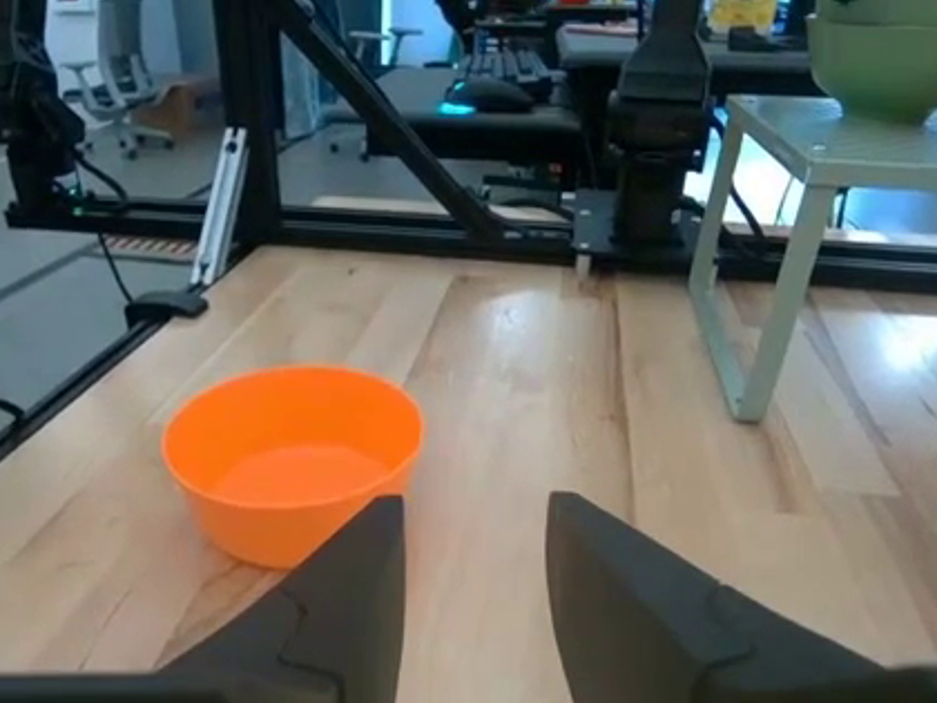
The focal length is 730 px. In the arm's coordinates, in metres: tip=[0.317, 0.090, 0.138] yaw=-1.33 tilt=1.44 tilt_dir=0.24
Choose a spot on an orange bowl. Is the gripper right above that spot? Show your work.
Orange bowl: at (293, 458)
Spot straight below the gripper: below the image
Error right in the image ≈ -0.073 m
Error up in the image ≈ 0.238 m
Image right, in the arm's axes = (cos(yaw), sin(yaw)) = (cos(-1.33), sin(-1.33)) = (0.238, -0.971)
Image up, in the arm's axes = (-sin(yaw), cos(yaw)) = (0.971, 0.238)
Move = error right × image right + error up × image up = -0.073 × (0.238, -0.971) + 0.238 × (0.971, 0.238) = (0.214, 0.128) m
Target = tip + move = (0.317, 0.090) + (0.214, 0.128) = (0.531, 0.218) m
Length of the move = √(0.214² + 0.128²) = 0.249 m
Lined up (within 0.02 m)? 0.249 ≥ 0.02, so no
